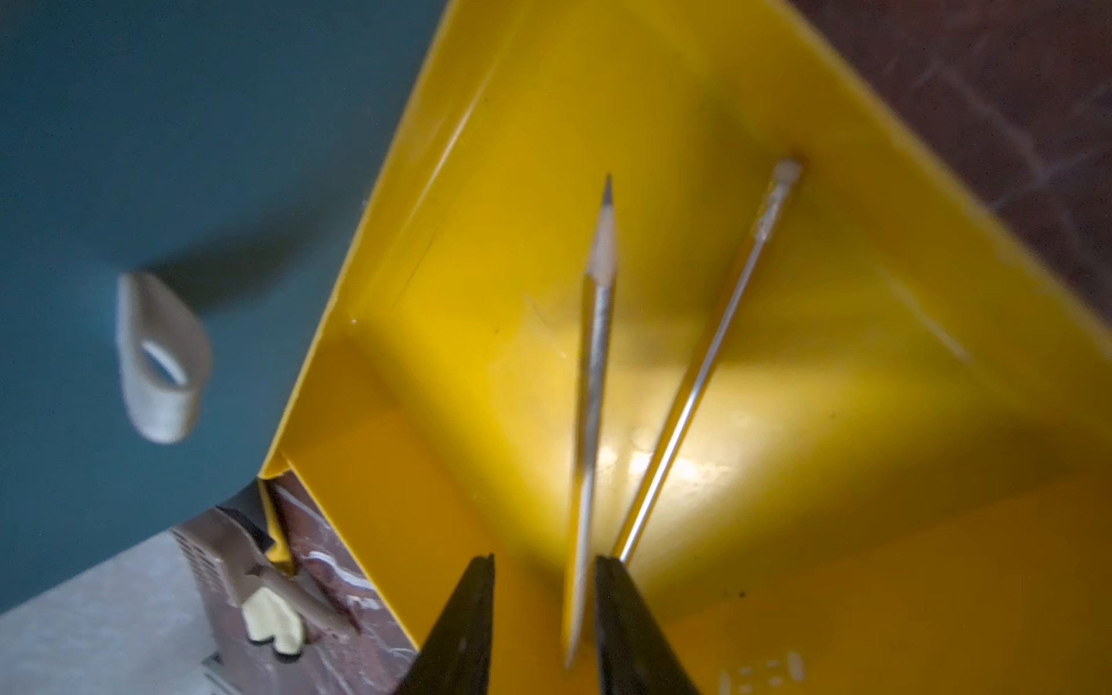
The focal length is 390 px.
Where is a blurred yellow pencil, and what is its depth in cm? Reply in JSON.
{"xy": [596, 361], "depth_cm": 14.2}
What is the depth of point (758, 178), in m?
0.108
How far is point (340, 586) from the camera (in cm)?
29.1
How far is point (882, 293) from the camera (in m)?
0.102
